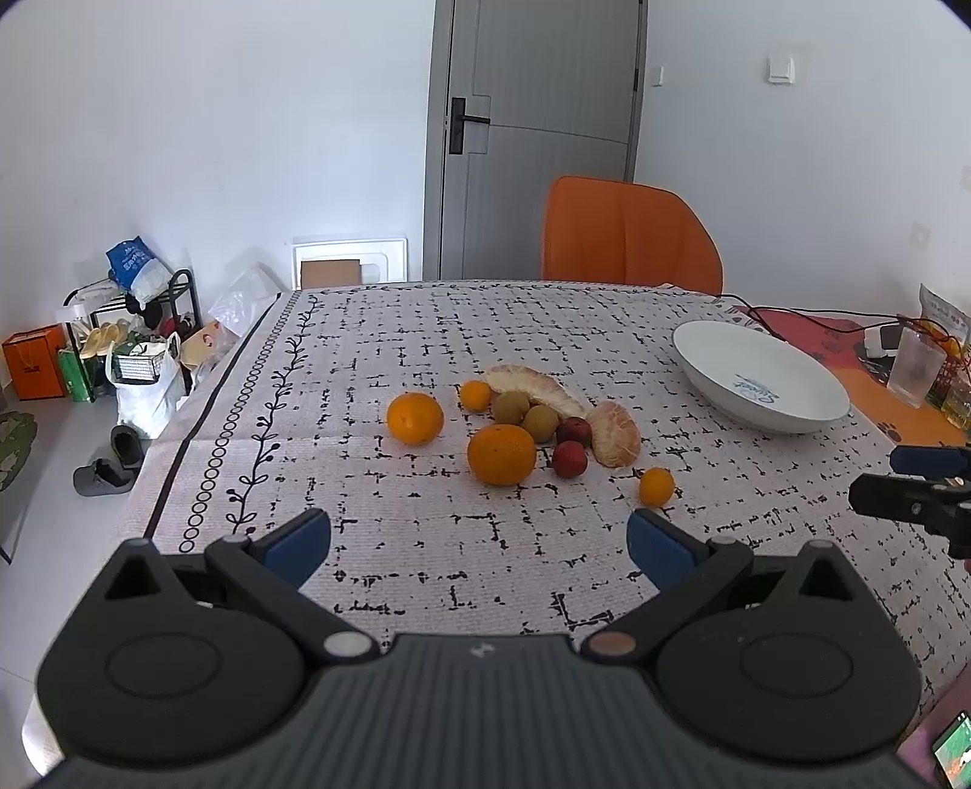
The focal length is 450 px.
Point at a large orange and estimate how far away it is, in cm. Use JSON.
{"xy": [416, 417], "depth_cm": 30.0}
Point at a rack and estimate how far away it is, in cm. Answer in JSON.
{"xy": [176, 289], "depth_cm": 145.9}
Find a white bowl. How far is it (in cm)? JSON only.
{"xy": [760, 379], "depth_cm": 43.0}
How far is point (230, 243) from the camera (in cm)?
155.4
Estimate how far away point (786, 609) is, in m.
0.06
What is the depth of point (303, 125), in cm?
137.6
